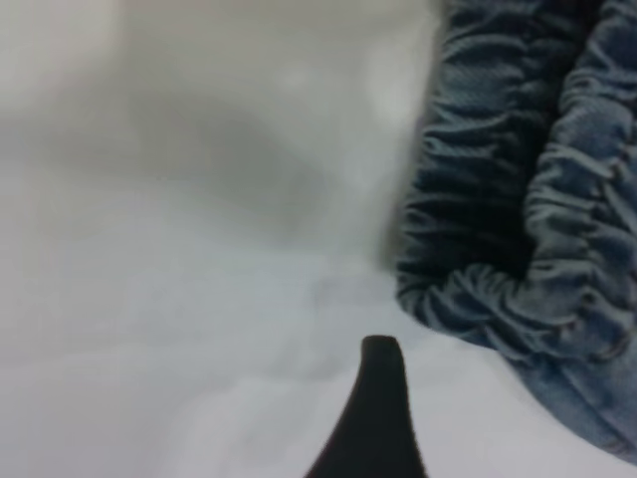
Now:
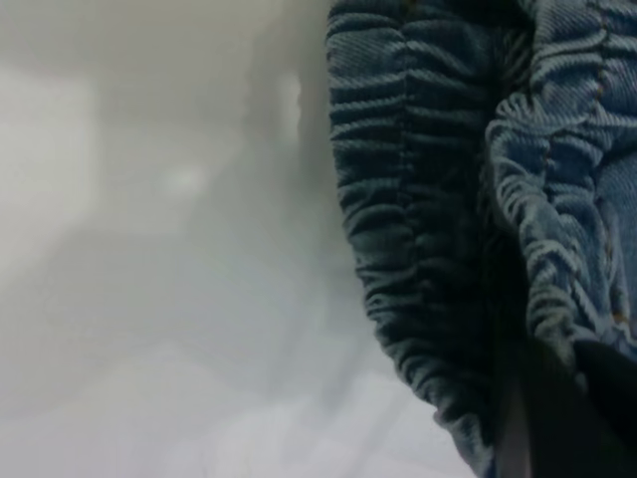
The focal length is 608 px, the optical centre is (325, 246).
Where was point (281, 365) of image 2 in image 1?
[346, 223]
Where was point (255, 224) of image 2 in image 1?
[353, 24]
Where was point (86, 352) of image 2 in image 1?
[111, 154]
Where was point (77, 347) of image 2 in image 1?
[101, 145]
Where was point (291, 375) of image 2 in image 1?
[355, 237]
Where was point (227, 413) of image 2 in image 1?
[272, 269]
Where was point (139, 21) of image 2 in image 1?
out of view
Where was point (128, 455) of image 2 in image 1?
[147, 298]
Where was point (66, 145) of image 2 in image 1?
out of view
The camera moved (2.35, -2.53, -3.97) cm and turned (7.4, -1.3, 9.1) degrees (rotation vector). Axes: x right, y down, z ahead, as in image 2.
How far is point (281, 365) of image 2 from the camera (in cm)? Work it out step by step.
Match in image 1: (346, 223)
Lens distortion: small
Corrected for the turn = (346, 223) rotated by (-7.4, 1.3, -9.1) degrees = (362, 297)
Parallax in x = 362 − 281 = 81 px
Pixels from centre = 362 − 325 = 37 px
Depth = (focal length × move right − pixels from centre × move ahead) / parallax = (608 × 2.35 − 37 × (-3.97)) / 81 = (1428.8 − (-146.89)) / 81 = 1575.69 / 81 = 19.5 cm
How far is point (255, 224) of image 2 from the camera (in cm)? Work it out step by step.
Match in image 1: (353, 24)
Lens distortion: small
Corrected for the turn = (353, 24) rotated by (-7.4, 1.3, -9.1) degrees = (337, 106)
Parallax in y = 106 − 224 = -118 px
Pixels from centre = 106 − 246 = -140 px
Depth = (focal length × move down − pixels from centre × move ahead) / parallax = (608 × (-2.53) − (-140) × (-3.97)) / (-118) = (-1538.24 − 555.8) / (-118) = -2094.04 / (-118) = 17.7 cm
